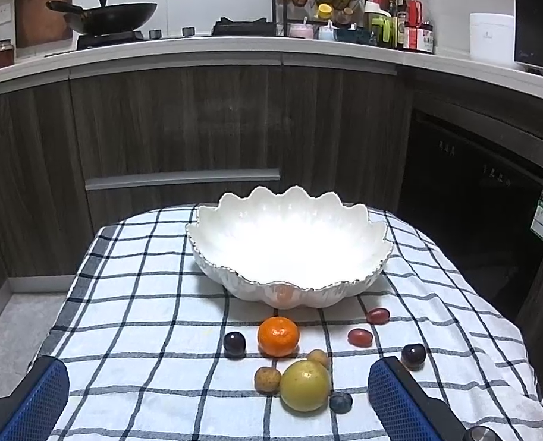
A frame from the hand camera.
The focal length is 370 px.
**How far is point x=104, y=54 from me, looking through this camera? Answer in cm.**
~81.8 centimeters

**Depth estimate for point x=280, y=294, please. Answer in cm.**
~38.9 centimeters

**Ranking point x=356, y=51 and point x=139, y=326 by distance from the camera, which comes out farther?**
Point x=356, y=51

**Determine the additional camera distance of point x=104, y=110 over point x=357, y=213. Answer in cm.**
~33.4 centimeters

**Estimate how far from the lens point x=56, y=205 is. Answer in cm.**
~99.4 centimeters

